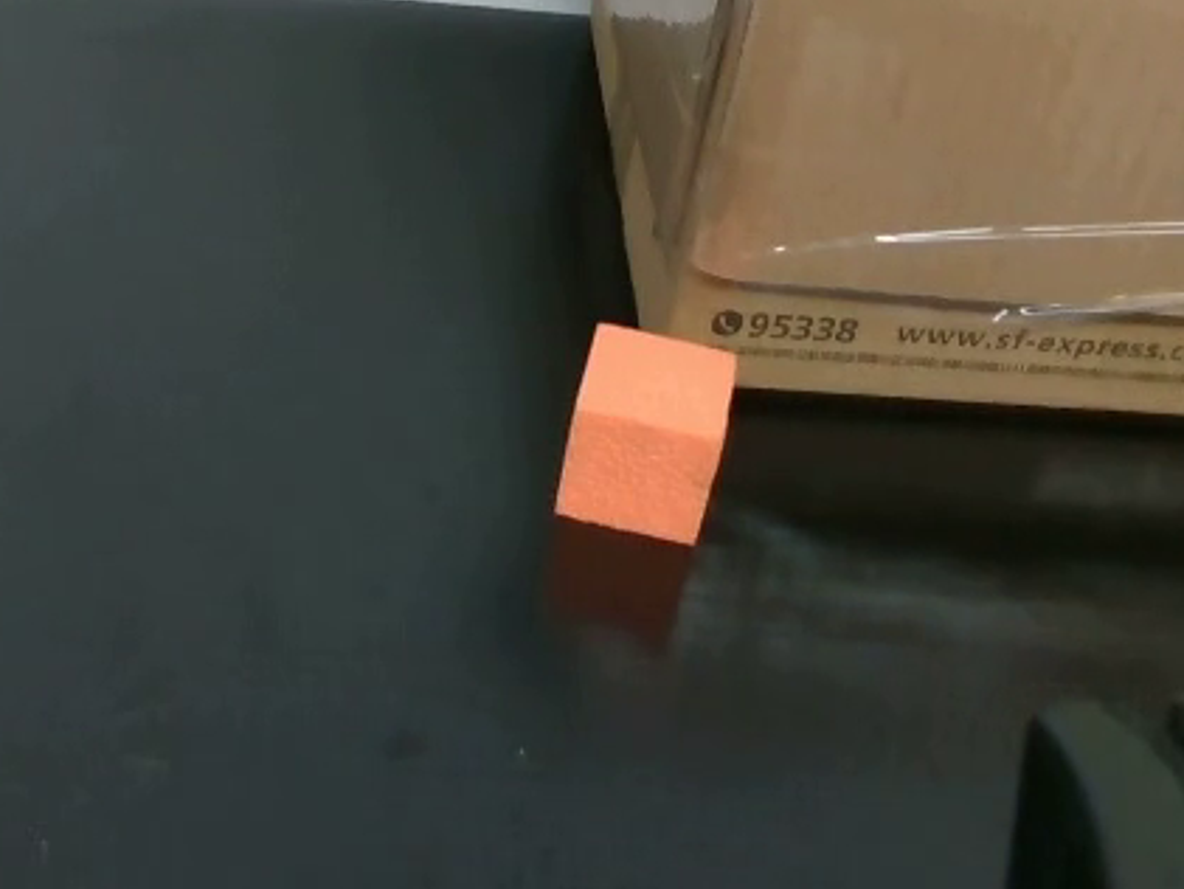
[request] How long is it, the orange block (centimeters)?
[reply] 7.2 centimetres
[request] How much is the width of the orange block (centimeters)?
[reply] 3.5 centimetres
[request] depth from camera for the orange block
Use centimeters.
[reply] 39.2 centimetres
